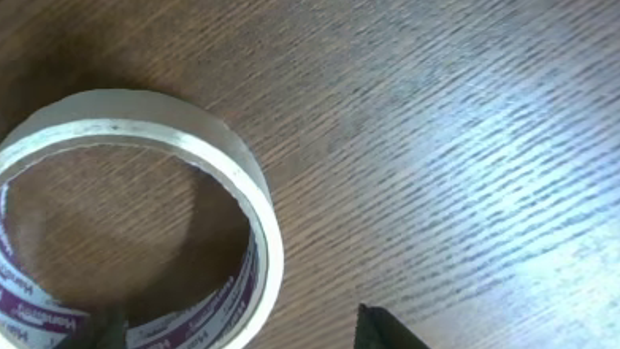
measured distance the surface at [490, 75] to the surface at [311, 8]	0.06 m
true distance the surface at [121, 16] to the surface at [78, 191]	0.06 m
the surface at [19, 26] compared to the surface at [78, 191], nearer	The surface at [19, 26]
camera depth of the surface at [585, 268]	0.21 m
